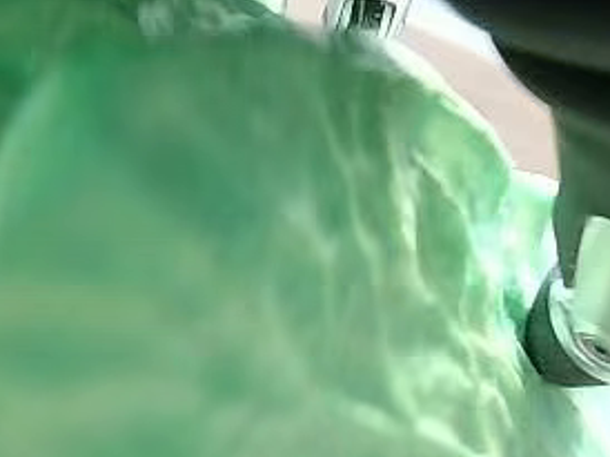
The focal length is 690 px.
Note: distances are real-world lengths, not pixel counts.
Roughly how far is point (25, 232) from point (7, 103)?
0.014m

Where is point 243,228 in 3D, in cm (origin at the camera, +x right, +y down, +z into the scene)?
(-0.7, 0.0, 8.0)

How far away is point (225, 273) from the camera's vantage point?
8.0 cm

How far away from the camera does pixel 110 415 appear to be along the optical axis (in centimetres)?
7.4

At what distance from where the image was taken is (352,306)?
9.0cm

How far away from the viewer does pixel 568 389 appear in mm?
107

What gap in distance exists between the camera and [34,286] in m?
0.071

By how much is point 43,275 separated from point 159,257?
13 millimetres

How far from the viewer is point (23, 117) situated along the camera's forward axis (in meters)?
0.068

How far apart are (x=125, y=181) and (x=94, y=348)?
19mm

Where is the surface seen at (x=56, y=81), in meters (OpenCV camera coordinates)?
(-0.025, -0.015, 0.068)

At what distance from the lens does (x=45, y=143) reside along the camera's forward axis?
0.068m

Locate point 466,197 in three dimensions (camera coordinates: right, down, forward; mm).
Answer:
(22, -4, 102)

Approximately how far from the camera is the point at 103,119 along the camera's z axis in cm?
7.0

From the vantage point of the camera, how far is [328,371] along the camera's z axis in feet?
0.286
